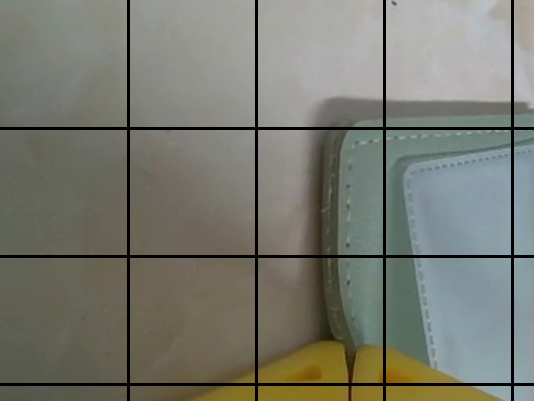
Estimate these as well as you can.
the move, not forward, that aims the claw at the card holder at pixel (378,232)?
4 mm to the right and 21 mm up
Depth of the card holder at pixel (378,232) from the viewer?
About 94 mm
